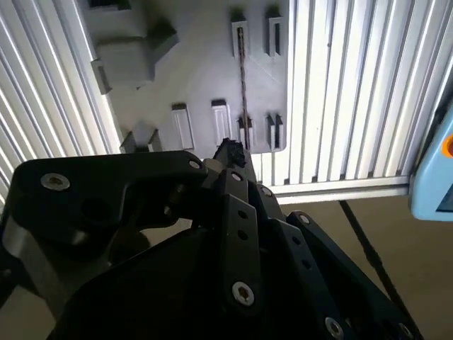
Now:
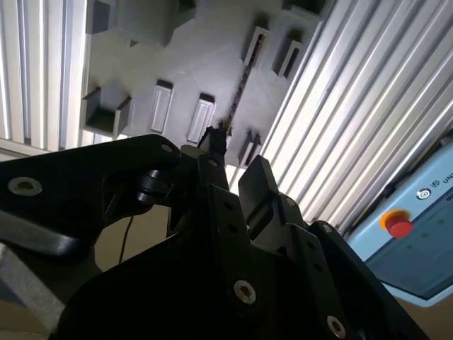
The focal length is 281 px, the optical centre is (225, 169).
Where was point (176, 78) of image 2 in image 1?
[186, 98]
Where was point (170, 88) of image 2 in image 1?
[184, 107]
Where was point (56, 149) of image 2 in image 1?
hidden
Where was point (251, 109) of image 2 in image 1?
[261, 95]
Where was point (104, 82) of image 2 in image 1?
[133, 126]
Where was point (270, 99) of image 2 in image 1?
[274, 79]
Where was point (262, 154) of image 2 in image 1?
[290, 130]
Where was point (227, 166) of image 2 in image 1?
[263, 154]
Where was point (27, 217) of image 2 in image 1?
on the gripper
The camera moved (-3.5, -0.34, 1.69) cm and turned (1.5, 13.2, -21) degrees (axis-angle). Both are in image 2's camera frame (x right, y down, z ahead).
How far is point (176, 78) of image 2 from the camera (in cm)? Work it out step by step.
Same point in image 1: (186, 98)
Lens distortion: small
Corrected for the turn = (186, 98) rotated by (-1.5, -13.2, 21) degrees = (147, 81)
Disparity in x = 147 - 176 = -29 px
Pixels from centre = 147 - 225 = -78 px
Depth = (focal length × move right - pixels from centre × move ahead) / disparity = (281 × (-3.5) - (-78) × 1.69) / (-29) = (-983.5 - (-131.82)) / (-29) = -851.68 / (-29) = 29.4 cm
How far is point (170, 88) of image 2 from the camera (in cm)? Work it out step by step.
Same point in image 1: (184, 107)
Lens distortion: small
Corrected for the turn = (184, 107) rotated by (-1.5, -13.2, 21) degrees = (142, 88)
Disparity in x = 142 - 170 = -28 px
Pixels from centre = 142 - 225 = -83 px
Depth = (focal length × move right - pixels from centre × move ahead) / disparity = (281 × (-3.5) - (-83) × 1.69) / (-28) = (-983.5 - (-140.27)) / (-28) = -843.23 / (-28) = 30.1 cm
